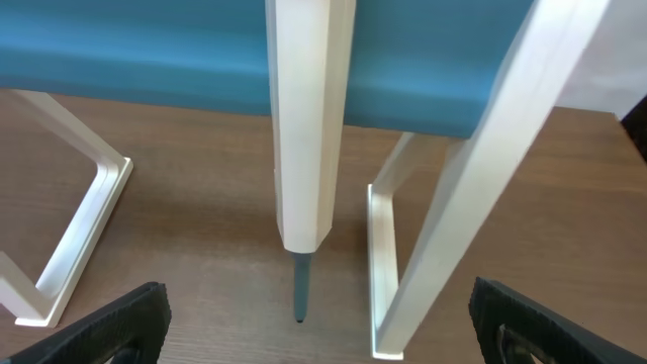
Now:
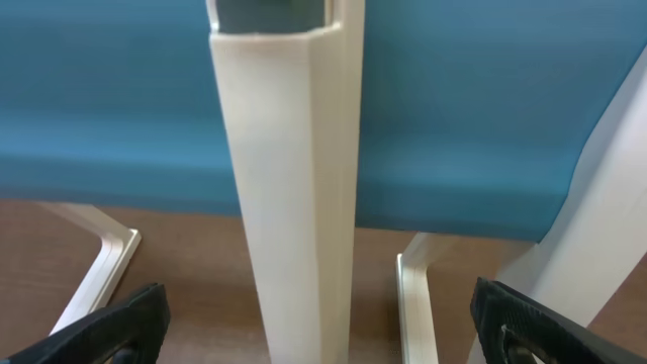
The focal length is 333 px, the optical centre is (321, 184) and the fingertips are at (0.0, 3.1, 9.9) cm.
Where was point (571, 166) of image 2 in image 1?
[490, 80]
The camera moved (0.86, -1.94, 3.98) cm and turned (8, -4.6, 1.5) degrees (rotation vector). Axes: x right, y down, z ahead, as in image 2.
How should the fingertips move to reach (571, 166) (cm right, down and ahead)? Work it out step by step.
Match in image 1: (490, 80)
Lens distortion: small
Corrected for the turn = (490, 80) rotated by (-8, 4.6, -1.5) degrees = (516, 121)
Shift in x = 516 − 571 = -55 px
Pixels from centre = 516 − 321 = 195 px
Depth = (focal length × move right − pixels from centre × move ahead) / shift = (333 × 0.86 − 195 × 3.98) / (-55) = (286.38 − 776.1) / (-55) = -489.72 / (-55) = 8.9 cm
Right of the camera = (x − centre x) × depth / focal length = (571 − 321) × 8.9 / 333 = 6.7 cm
Down from the camera = (y − centre y) × depth / focal length = (166 − 184) × 8.9 / 333 = -0.5 cm
From the fingertips = (right, down, depth) − fingertips = (6.7, -0.5, 8.9) − (0.0, 3.1, 9.9) = (6.7, -3.6, -1.0) cm
Between the fingers? no
